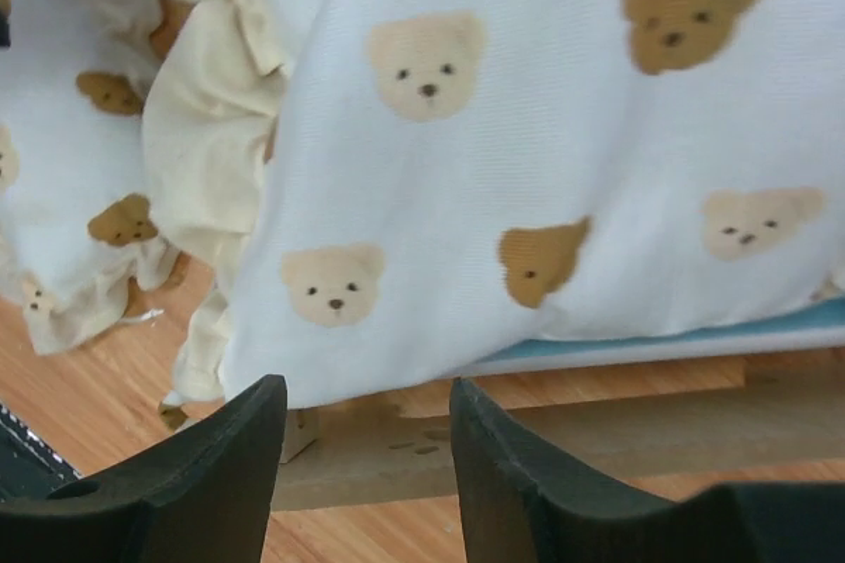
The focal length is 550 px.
<question>How big is the sideways gap from the hand to the mattress at pixel x=733, y=338, and which way? Use a full sentence.</question>
<answer>The off-center distance of the mattress at pixel x=733, y=338 from the gripper centerline is 14.3 centimetres to the right.</answer>
<question>How much more forward travel do the fingers need to be level with the mattress at pixel x=733, y=338? Use a full sentence.</question>
<answer>Along the gripper's pointing direction, the mattress at pixel x=733, y=338 lies ahead of the fingertips by 5.3 centimetres.</answer>
